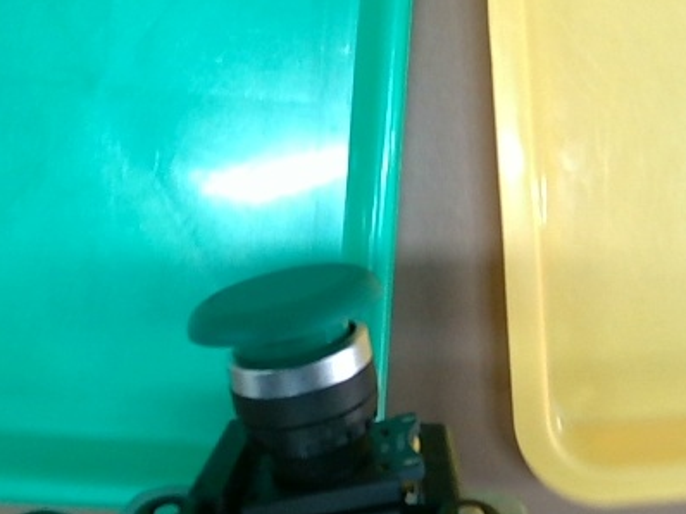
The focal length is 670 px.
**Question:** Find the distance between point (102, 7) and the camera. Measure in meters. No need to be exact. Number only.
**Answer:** 0.28

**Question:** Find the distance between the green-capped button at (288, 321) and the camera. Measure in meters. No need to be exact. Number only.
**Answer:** 0.13

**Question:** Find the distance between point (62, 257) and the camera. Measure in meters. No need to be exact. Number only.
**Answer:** 0.29

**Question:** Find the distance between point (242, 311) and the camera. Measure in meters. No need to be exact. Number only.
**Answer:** 0.14

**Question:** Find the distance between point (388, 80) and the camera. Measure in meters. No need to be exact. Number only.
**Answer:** 0.26

